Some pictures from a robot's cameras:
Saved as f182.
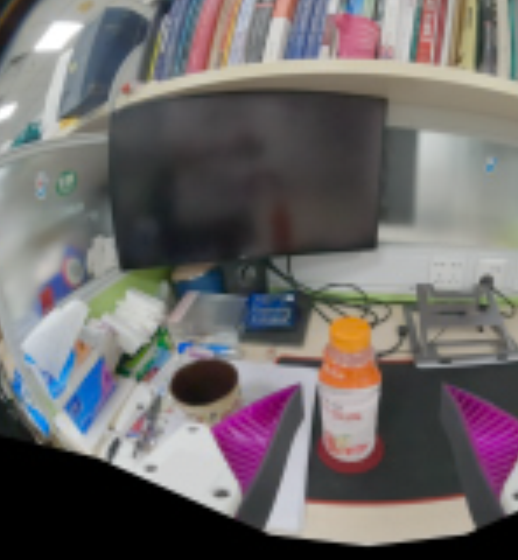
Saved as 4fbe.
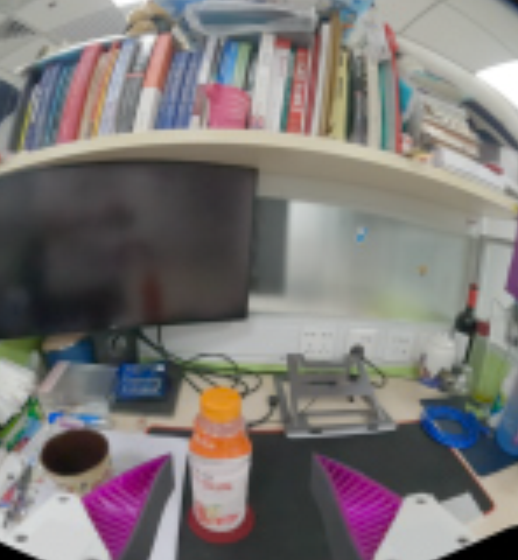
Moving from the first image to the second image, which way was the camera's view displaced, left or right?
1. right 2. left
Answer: 1. right
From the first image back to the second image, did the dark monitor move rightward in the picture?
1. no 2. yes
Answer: 1. no
